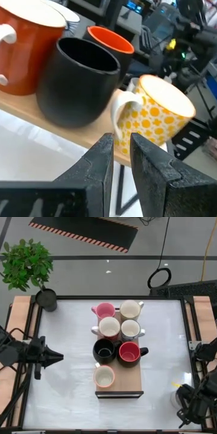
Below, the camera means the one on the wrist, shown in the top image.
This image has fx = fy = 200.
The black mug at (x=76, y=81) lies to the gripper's left.
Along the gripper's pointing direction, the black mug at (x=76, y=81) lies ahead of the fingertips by 127 mm.
